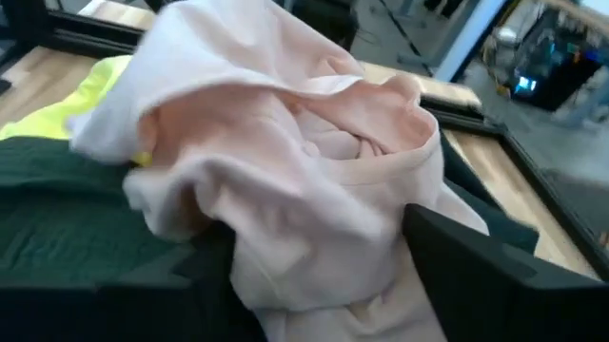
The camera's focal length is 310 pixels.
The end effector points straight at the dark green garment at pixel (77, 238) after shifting 3.9 inches left and 0.5 inches down.
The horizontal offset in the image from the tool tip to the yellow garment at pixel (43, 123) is 9.1 inches left.
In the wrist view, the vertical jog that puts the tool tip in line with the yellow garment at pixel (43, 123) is 0.1 inches up.
